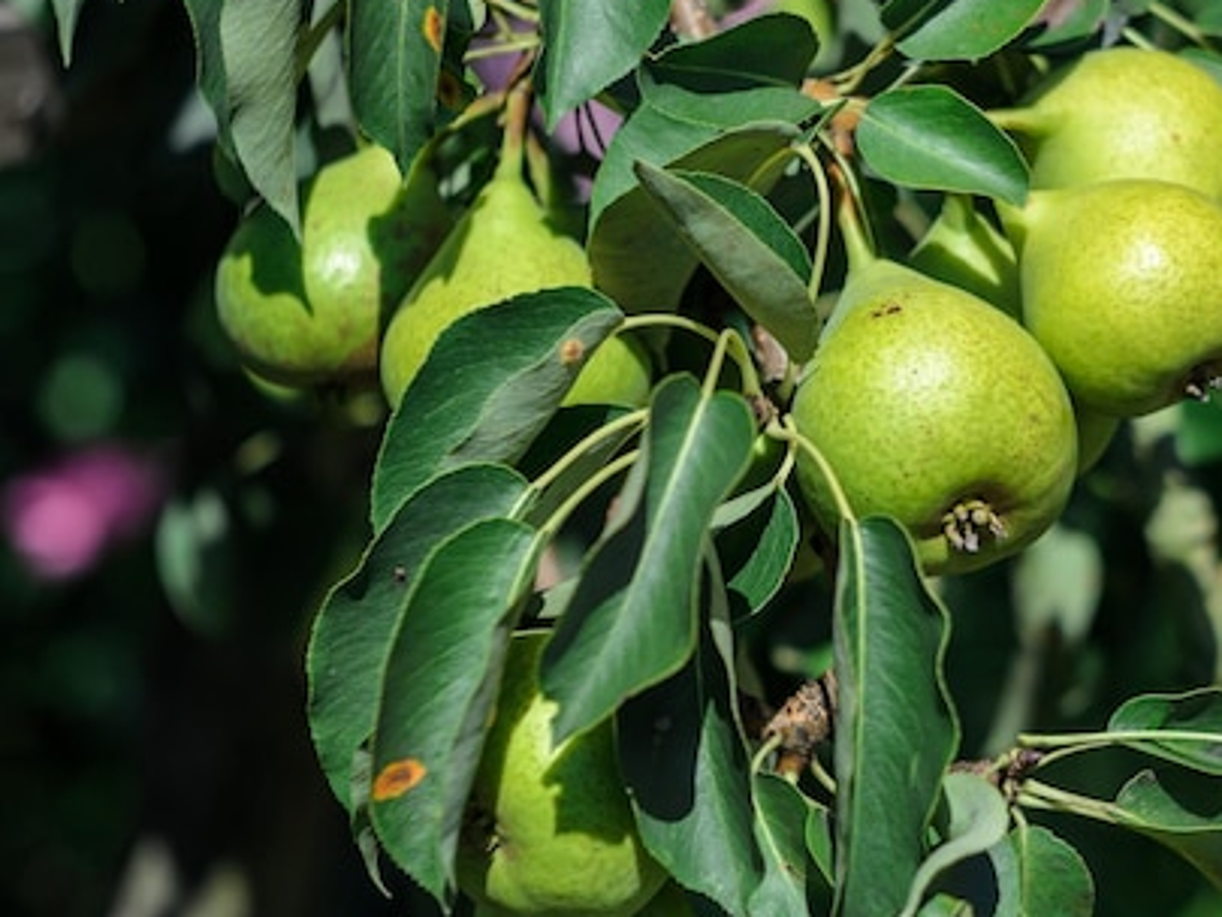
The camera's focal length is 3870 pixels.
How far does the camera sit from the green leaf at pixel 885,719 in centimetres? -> 75.1 centimetres
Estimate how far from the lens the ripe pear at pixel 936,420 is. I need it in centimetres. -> 77.1 centimetres
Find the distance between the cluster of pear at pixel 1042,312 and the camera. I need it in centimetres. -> 82.5 centimetres
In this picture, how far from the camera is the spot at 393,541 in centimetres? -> 76.3 centimetres
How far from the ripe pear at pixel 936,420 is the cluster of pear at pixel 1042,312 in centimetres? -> 6.3 centimetres
